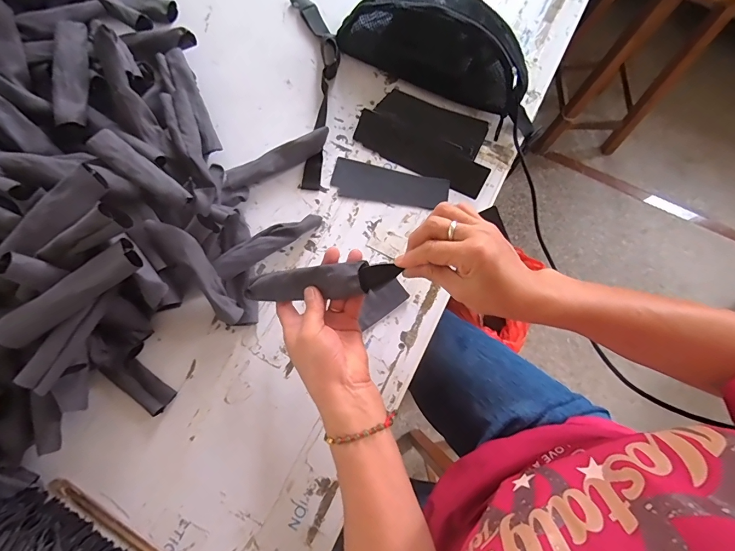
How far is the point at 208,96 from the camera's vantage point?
553 mm

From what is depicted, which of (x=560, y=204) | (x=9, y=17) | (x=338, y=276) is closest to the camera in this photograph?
(x=338, y=276)

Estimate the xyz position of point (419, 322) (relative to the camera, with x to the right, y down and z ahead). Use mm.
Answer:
(66, 60, 482)

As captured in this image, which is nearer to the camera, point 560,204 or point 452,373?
point 452,373

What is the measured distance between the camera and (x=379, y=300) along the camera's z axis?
0.48 metres

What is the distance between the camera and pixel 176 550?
414mm

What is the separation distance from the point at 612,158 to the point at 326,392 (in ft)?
5.00

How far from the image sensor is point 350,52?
584 mm

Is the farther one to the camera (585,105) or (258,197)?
(585,105)

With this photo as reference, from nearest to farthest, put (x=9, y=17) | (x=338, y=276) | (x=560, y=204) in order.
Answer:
(x=338, y=276) < (x=9, y=17) < (x=560, y=204)

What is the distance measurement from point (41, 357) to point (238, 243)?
229 millimetres

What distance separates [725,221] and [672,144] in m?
0.33

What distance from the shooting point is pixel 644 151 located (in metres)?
1.39

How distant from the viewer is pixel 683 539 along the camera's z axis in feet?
0.69

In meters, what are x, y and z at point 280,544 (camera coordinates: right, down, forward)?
(-0.097, 0.300, 0.420)

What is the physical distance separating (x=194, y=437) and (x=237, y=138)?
39.7cm

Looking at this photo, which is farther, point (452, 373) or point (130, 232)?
point (452, 373)

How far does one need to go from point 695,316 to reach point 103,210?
0.55 metres

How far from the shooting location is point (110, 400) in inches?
17.67

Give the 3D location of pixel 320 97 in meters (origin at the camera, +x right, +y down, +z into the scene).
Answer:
(-0.070, -0.266, 0.562)

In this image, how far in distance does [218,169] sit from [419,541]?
0.49 meters

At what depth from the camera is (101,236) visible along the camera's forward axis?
1.223 ft

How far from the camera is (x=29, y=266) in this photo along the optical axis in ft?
1.18
